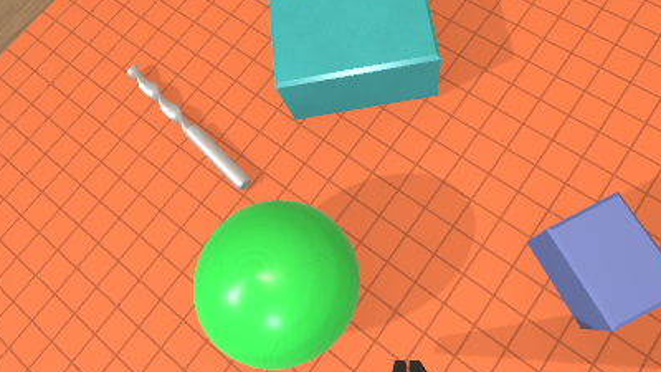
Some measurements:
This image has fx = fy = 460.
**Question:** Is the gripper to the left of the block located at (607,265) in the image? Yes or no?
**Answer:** Yes.

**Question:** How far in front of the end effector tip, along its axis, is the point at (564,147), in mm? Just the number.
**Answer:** 29

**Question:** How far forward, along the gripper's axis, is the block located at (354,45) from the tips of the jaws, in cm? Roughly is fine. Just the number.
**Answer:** 2

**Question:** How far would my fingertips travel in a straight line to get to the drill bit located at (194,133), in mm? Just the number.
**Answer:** 101

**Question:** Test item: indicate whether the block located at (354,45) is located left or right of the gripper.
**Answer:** left

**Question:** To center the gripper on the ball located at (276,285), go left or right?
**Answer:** left

